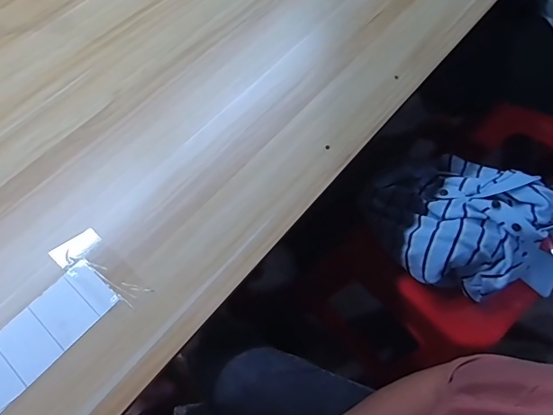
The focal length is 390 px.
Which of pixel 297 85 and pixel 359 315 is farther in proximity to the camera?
pixel 359 315

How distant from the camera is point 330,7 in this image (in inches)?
26.87

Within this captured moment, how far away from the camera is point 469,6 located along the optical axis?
0.668 metres

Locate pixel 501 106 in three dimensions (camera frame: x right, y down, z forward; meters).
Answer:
(0.540, -0.243, 0.979)

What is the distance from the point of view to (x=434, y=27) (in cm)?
65.5

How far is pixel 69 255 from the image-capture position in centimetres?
48.6

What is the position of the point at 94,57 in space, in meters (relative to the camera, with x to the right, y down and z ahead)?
(-0.285, -0.233, 0.602)

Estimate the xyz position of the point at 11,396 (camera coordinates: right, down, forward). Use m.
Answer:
(-0.289, 0.207, 0.417)

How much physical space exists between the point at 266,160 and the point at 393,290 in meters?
0.360

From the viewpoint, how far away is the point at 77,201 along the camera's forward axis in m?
0.502

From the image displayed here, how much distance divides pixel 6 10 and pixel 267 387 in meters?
0.736

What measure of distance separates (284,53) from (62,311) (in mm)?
492

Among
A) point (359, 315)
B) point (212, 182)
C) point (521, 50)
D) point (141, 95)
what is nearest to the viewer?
point (212, 182)

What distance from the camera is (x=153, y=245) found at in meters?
0.502

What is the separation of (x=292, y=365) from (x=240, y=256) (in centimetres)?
15.9

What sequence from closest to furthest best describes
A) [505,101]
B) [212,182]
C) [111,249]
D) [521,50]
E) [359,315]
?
[111,249] → [212,182] → [521,50] → [505,101] → [359,315]

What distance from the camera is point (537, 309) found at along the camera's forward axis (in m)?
0.988

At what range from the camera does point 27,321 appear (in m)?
0.448

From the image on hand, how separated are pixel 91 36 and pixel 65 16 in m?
0.075

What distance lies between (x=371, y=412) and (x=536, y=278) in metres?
0.450

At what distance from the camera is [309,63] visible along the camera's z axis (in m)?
0.640

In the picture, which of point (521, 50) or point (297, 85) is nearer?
point (297, 85)
